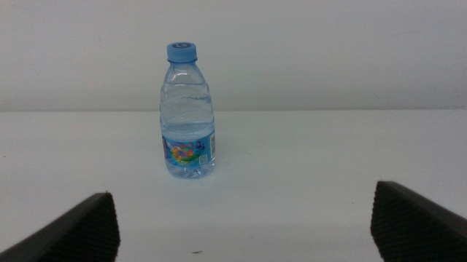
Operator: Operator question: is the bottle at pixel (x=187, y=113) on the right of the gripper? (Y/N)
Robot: N
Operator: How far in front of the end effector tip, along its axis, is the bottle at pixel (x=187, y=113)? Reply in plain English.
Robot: I'd say 24.9 centimetres.
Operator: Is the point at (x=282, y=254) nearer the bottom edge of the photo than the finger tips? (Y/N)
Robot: Y.
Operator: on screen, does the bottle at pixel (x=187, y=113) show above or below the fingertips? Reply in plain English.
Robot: The bottle at pixel (x=187, y=113) appears above the fingertips in the picture.
